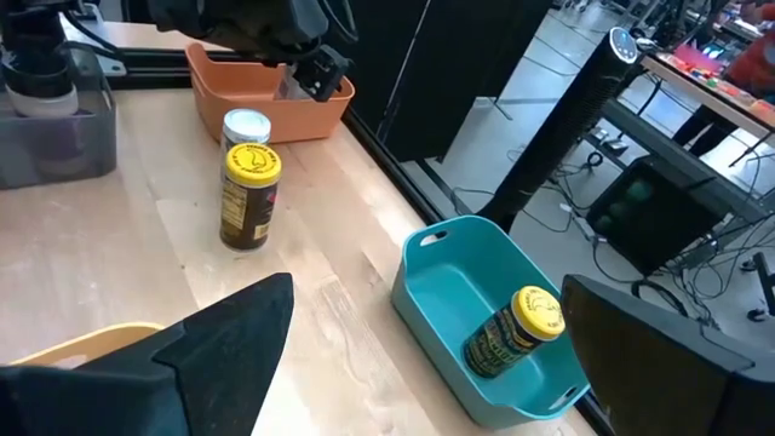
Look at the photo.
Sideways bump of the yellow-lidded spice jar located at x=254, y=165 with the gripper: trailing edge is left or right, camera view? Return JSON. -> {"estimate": "right"}
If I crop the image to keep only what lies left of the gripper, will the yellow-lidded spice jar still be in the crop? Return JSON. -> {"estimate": "yes"}
